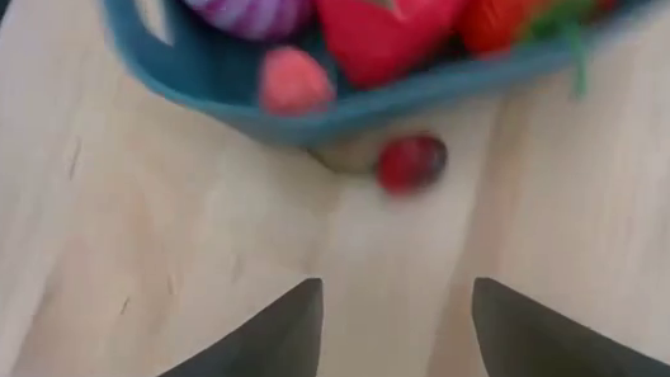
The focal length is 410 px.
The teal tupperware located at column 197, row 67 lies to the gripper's left.
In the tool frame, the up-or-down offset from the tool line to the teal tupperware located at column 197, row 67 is 56 mm up.
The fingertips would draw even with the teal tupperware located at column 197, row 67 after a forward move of 41 mm.
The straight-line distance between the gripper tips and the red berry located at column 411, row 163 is 42 mm.
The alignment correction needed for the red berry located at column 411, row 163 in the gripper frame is 4 mm right and 27 mm up.
